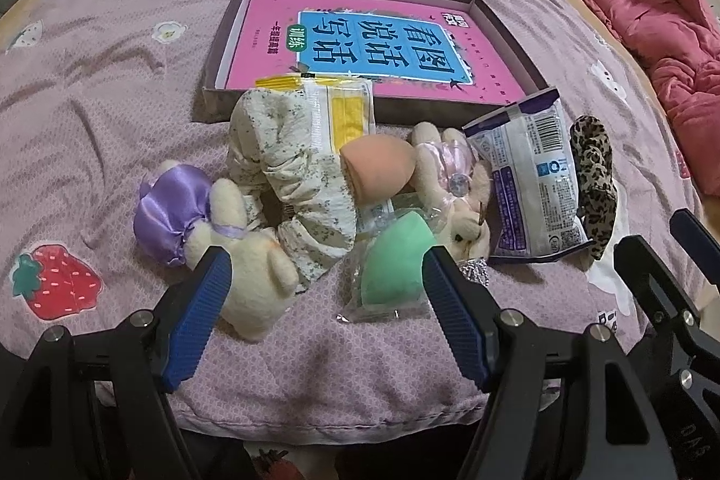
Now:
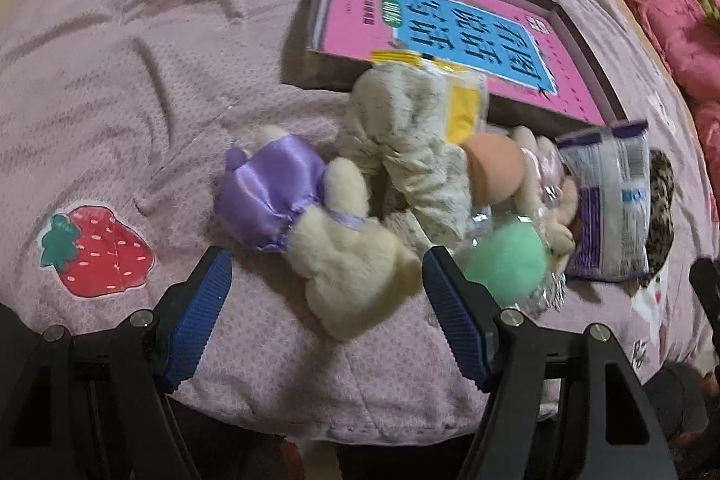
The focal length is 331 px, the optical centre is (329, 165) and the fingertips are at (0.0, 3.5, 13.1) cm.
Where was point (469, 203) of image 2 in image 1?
[350, 203]
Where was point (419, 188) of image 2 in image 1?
[294, 196]
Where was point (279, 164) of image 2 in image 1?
[171, 190]
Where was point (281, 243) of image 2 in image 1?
[180, 255]
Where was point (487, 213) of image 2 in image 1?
[389, 210]
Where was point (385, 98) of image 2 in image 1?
[249, 121]
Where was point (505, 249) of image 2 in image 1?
[395, 243]
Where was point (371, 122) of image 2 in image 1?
[244, 144]
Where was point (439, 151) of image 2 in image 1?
[310, 160]
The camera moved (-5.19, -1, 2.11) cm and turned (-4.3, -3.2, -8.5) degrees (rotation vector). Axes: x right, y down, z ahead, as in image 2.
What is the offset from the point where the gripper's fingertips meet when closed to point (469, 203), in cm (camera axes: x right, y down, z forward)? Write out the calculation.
In image 1: (350, 203)
Lens distortion: too large to triangulate
Depth by eye ≈ 15.7 cm
Right of the camera ≈ 7.1 cm
Down from the camera ≈ 1.9 cm
From the fingertips = (right, down, depth) − fingertips = (7.1, 1.9, 15.7) − (0.0, 3.5, 13.1) = (7.1, -1.6, 2.6) cm
Is that point where the fingertips would close? no
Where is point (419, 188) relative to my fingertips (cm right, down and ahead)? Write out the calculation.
In image 1: (294, 196)
Lens distortion: small
With the camera's turn undone = (294, 196) rotated by (4.3, 3.2, 8.5) degrees = (310, 167)
Parallax in x = 310 − 419 = -109 px
Pixels from centre = 310 − 329 = -19 px
Depth = (focal length × move right − pixels from centre × move ahead) ÷ parallax = (331 × (-5.19) − (-19) × 2.11) ÷ (-109) = (-1717.89 − (-40.09)) ÷ (-109) = -1677.8 ÷ (-109) = 15.4 cm
Right of the camera = (x − centre x) × depth ÷ focal length = (419 − 329) × 15.4 ÷ 331 = 4.2 cm
Down from the camera = (y − centre y) × depth ÷ focal length = (188 − 165) × 15.4 ÷ 331 = 1.1 cm
From the fingertips = (right, down, depth) − fingertips = (4.2, 1.1, 15.4) − (0.0, 3.5, 13.1) = (4.2, -2.4, 2.3) cm
Is that point where the fingertips would close? no
